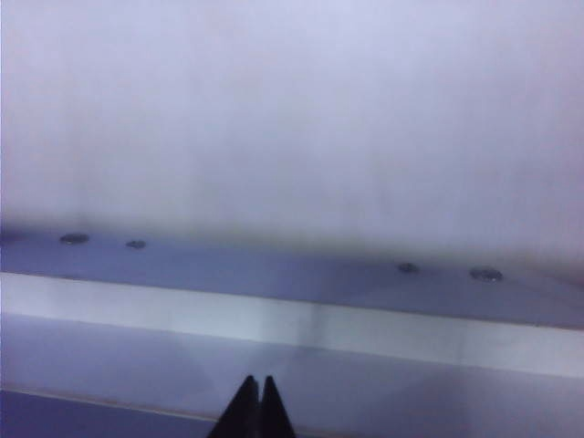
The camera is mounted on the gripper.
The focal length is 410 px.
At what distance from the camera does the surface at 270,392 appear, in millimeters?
89 millimeters, roughly.

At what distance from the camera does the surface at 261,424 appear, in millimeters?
80 millimeters, roughly.

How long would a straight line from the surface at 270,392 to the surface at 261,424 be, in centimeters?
~0.9 centimeters

